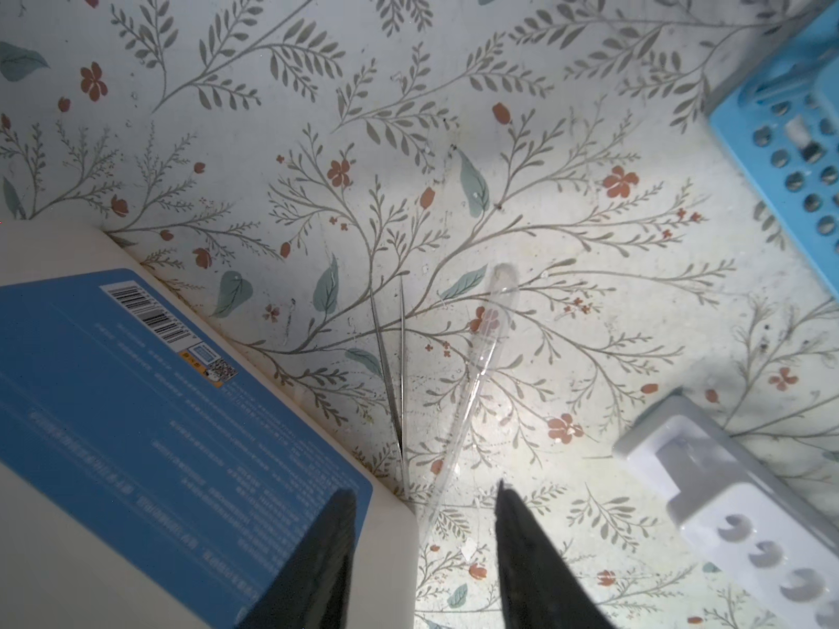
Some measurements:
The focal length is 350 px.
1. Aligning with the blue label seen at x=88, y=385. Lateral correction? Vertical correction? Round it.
The move is 13 cm to the left and 0 cm up.
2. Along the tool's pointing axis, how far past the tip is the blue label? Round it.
Approximately 5 cm.
